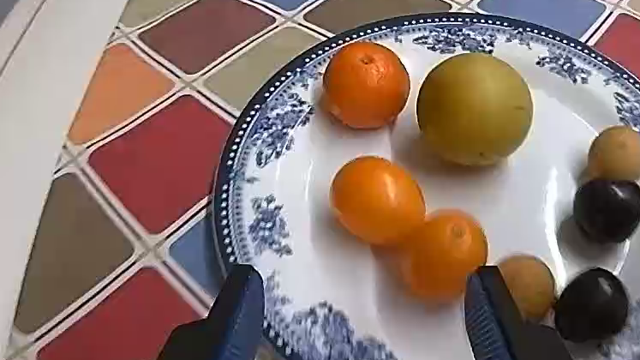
In the actual world, the blue-and-white plate at x=285, y=249 is how far from the dark plum at x=594, y=305? Reply in plain English. -> It's about 11.5 centimeters.
Please check if the yellow-green round fruit at x=474, y=108's width goes beyond 7 centimeters. Reply YES or NO. -> NO
Which of the yellow-green round fruit at x=474, y=108 and the orange at x=444, y=255 is the camera farther from? Reply in plain English. -> The yellow-green round fruit is the farther one.
